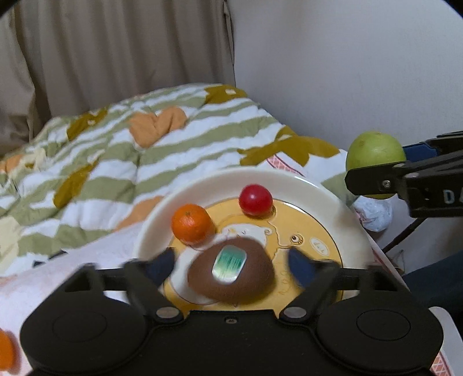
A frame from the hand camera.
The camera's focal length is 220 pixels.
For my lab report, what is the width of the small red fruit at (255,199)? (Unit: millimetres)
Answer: 34
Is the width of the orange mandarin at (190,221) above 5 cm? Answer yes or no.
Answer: No.
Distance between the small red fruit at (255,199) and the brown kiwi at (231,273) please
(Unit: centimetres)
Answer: 9.0
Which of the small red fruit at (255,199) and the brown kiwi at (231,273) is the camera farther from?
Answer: small red fruit
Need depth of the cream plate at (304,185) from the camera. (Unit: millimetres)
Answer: 214
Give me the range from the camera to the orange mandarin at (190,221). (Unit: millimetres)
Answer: 184
